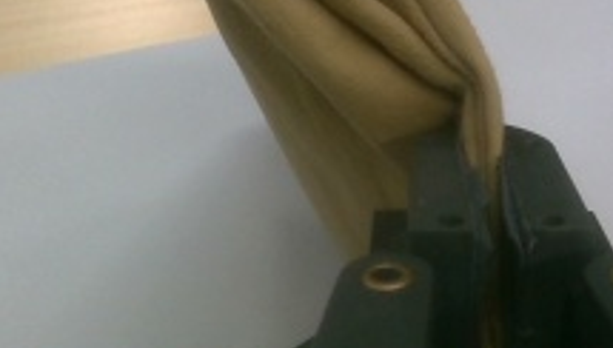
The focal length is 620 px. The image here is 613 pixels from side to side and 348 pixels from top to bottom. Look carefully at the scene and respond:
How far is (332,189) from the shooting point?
0.156 meters

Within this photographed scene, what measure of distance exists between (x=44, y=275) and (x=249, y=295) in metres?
0.069

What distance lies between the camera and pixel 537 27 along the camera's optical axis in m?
0.385

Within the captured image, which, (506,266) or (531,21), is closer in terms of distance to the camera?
(506,266)

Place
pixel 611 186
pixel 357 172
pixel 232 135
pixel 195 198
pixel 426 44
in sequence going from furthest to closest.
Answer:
1. pixel 611 186
2. pixel 232 135
3. pixel 195 198
4. pixel 357 172
5. pixel 426 44

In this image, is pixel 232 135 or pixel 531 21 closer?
pixel 232 135

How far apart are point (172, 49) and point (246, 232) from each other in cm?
10.7

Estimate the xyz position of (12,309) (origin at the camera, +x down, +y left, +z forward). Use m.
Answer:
(0.044, 0.094, 0.222)

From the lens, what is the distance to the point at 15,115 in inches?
10.63

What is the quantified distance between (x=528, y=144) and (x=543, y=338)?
37 mm

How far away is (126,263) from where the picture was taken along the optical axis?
238 millimetres

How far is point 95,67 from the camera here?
293 mm

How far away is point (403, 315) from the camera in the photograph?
6.4 centimetres

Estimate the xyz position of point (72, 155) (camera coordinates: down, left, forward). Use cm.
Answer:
(-0.8, 9.1, 26.3)

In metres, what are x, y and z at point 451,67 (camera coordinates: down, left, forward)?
(-0.018, -0.025, 0.103)

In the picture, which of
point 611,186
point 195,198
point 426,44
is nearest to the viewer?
point 426,44

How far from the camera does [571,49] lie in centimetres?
37.6

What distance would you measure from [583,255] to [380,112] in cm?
4.8

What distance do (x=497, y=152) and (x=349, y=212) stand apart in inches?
2.38

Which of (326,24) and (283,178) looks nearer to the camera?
(326,24)

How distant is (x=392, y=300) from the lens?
6.6cm

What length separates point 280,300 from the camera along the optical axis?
23.8 centimetres
